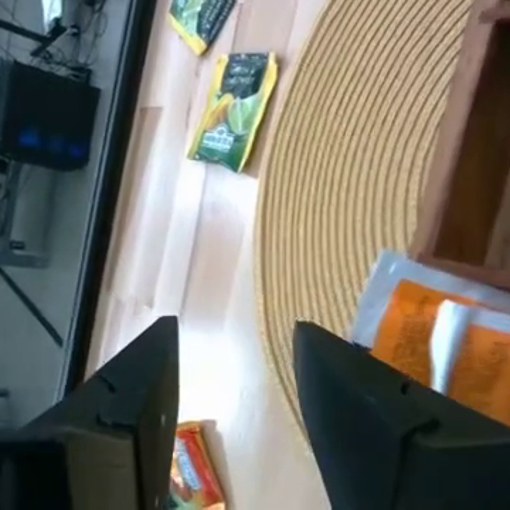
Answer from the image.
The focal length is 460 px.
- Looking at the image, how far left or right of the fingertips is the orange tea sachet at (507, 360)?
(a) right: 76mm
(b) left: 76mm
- (a) right: 76mm
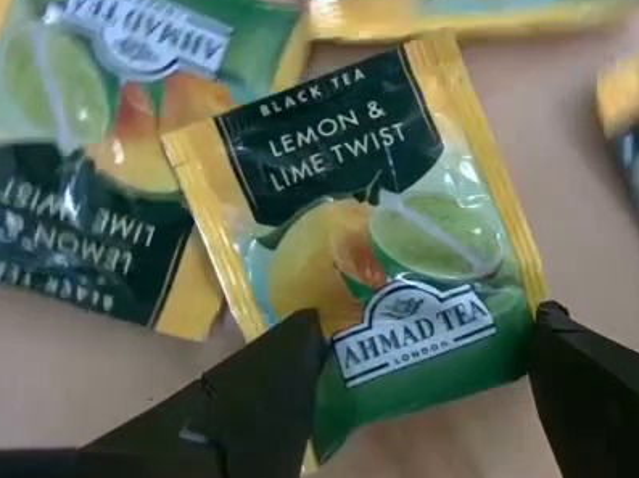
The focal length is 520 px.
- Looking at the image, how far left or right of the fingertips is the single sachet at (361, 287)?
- Left: 14mm
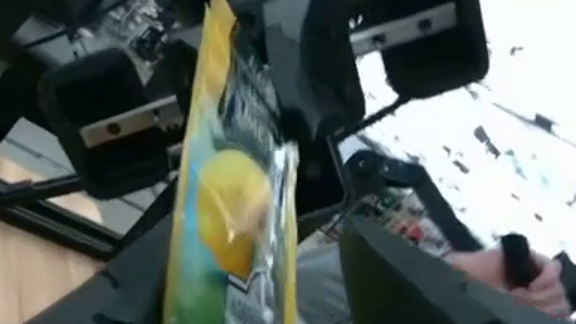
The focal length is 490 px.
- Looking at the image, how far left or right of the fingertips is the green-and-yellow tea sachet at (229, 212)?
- Left: 10mm
